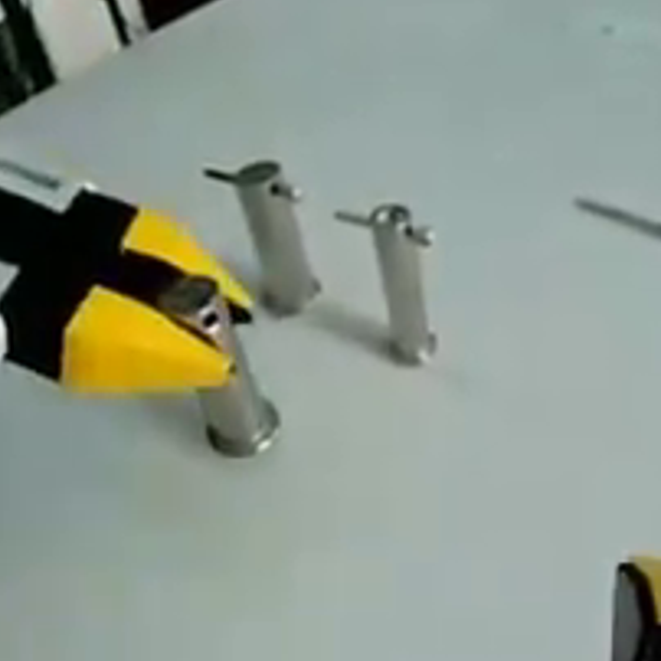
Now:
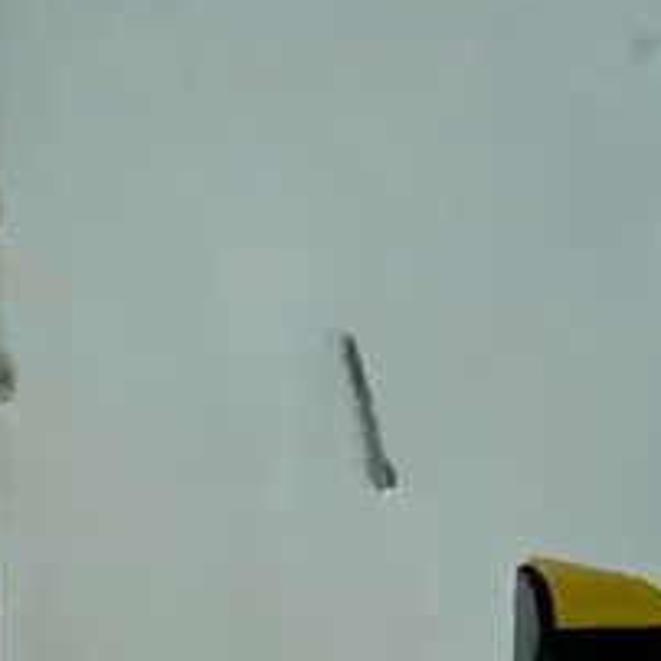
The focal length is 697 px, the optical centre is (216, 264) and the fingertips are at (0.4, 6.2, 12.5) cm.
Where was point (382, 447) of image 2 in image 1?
[651, 223]
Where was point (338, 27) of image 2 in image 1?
[405, 110]
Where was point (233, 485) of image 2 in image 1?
[603, 287]
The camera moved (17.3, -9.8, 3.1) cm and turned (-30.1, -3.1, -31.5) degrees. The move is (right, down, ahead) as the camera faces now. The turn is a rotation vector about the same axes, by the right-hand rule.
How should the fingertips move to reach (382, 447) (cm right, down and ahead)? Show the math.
Match in image 1: (651, 223)
Lens distortion: too large to triangulate
Estimated depth ≈ 21.3 cm
Right of the camera ≈ 5.3 cm
Down from the camera ≈ 5.9 cm
From the fingertips = (right, down, depth) − fingertips = (5.3, 5.9, 21.3) − (0.4, 6.2, 12.5) = (4.9, -0.3, 8.8) cm
Between the fingers? no
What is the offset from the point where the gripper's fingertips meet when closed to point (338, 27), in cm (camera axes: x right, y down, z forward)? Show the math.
Match in image 1: (405, 110)
Lens distortion: noticeable, but triangulation still works here
With the camera's turn undone = (405, 110) rotated by (30.1, 3.1, 31.5) degrees = (684, -166)
Parallax in x = 684 − 338 = 346 px
Pixels from centre = 684 − 216 = 468 px
Depth = (focal length × move right − pixels from centre × move ahead) ÷ parallax = (697 × 17.3 − 468 × 3.1) ÷ 346 = (12058.1 − 1450.8) ÷ 346 = 10607.3 ÷ 346 = 30.7 cm
Right of the camera ≈ 5.6 cm
Down from the camera ≈ -10.9 cm
From the fingertips = (right, down, depth) − fingertips = (5.6, -10.9, 30.7) − (0.4, 6.2, 12.5) = (5.2, -17.1, 18.2) cm
Between the fingers? no
